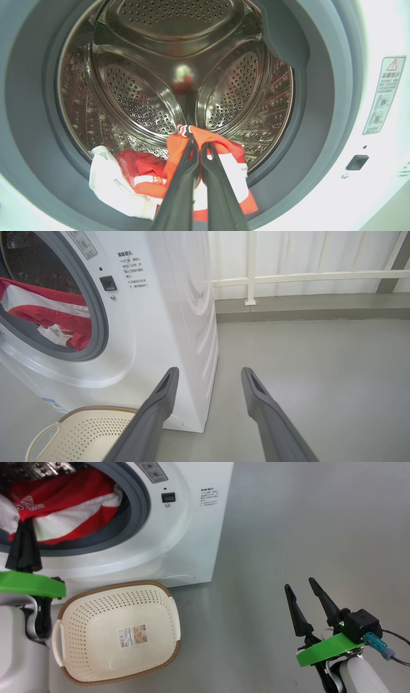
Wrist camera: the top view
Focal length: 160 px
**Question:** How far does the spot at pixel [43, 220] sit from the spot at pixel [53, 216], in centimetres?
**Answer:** 1.4 cm

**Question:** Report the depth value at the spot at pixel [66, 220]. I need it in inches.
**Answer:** 7.2 in

